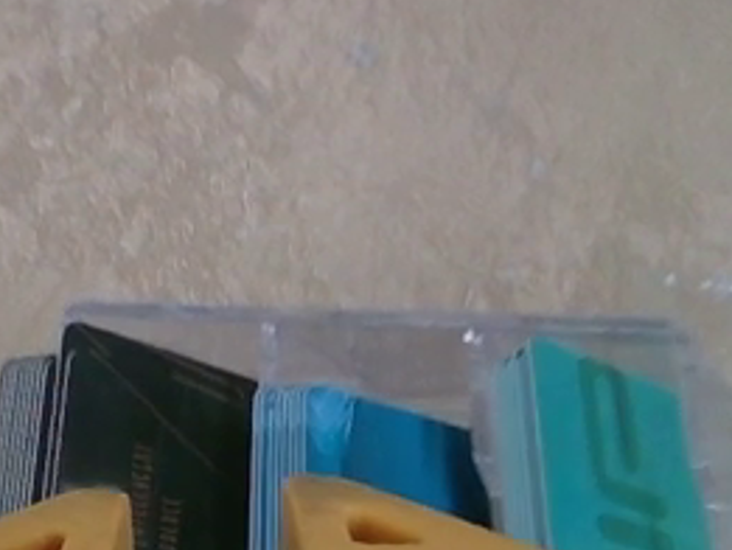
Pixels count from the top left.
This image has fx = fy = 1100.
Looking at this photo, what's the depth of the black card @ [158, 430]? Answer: 172 mm.
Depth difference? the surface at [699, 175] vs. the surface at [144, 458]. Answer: 82 mm.
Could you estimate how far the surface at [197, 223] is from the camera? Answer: 257 mm.
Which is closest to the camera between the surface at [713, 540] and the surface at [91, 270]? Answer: The surface at [713, 540].
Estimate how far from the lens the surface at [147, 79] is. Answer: 275 mm.
